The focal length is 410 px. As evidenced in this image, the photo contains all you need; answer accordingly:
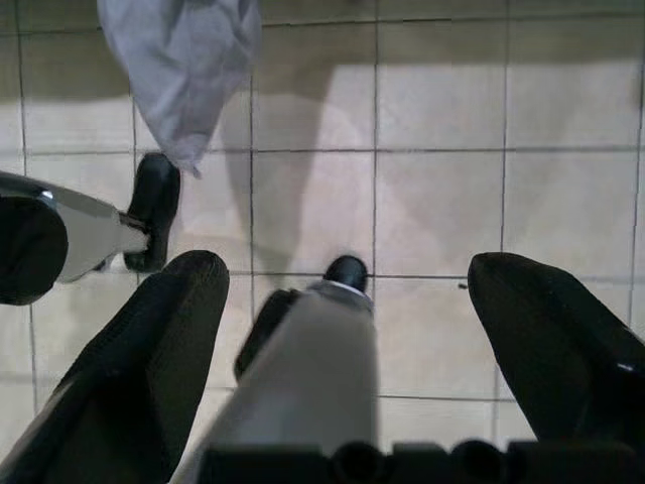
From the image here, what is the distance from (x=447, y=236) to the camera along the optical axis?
2.072 ft

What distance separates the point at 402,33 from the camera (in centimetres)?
61.6

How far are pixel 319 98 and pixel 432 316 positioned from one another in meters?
0.383

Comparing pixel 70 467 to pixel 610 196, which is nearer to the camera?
pixel 70 467

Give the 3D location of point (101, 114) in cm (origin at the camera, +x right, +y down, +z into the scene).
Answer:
(-36.5, -20.3, 66.9)

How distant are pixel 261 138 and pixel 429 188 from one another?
27.5 centimetres

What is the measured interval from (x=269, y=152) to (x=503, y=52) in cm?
38.2

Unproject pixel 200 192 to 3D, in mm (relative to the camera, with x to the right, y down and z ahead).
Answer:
(-201, -75, 666)

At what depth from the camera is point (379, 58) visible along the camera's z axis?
623 millimetres

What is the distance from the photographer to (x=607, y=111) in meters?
0.601

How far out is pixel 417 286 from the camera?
64.1 cm

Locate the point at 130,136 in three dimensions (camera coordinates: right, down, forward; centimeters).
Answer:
(-31.6, -16.6, 66.8)

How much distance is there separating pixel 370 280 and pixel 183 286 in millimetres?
579

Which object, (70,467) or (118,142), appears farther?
(118,142)

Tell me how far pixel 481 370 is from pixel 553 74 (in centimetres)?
46.3

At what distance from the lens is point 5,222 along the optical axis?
1.037ft

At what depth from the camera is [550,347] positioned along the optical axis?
0.070 meters

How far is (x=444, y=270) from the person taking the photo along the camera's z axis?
25.01 inches

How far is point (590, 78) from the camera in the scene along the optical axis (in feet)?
1.964

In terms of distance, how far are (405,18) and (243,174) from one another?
13.54 inches

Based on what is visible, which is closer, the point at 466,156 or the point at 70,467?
the point at 70,467
